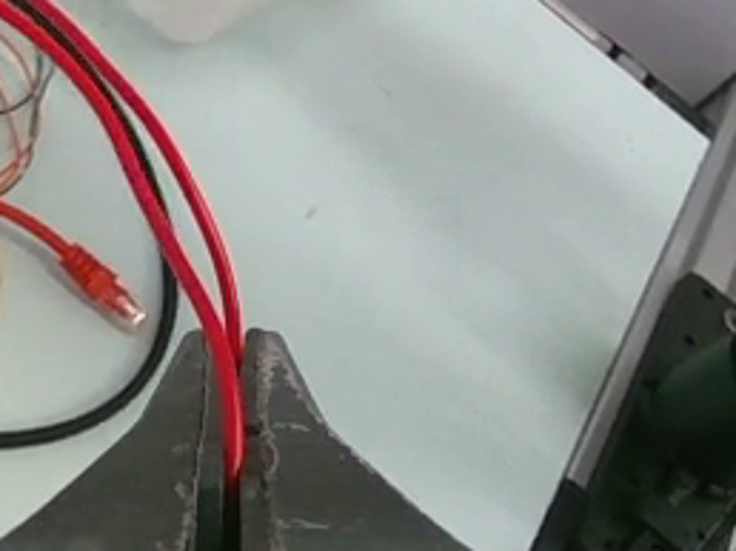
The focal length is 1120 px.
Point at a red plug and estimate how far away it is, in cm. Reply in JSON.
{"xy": [87, 272], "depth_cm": 44.3}
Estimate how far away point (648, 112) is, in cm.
68.3
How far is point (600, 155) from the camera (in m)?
0.639
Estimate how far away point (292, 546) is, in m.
0.079
